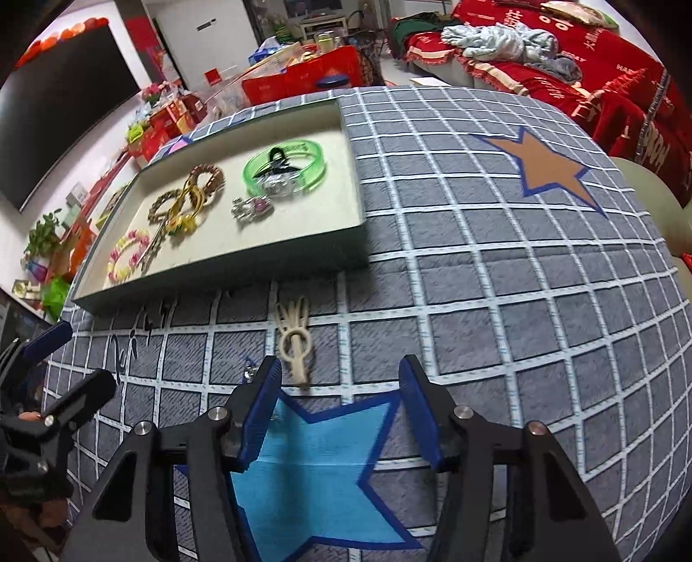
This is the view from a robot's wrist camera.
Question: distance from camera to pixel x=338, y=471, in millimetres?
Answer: ~107 millimetres

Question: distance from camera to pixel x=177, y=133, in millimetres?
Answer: ~1765 millimetres

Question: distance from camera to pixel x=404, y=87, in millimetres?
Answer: ~305 millimetres

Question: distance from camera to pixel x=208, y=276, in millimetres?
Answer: ~154 millimetres

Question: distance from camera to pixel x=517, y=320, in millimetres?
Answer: ~125 millimetres

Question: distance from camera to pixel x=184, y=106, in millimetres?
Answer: ~1771 millimetres

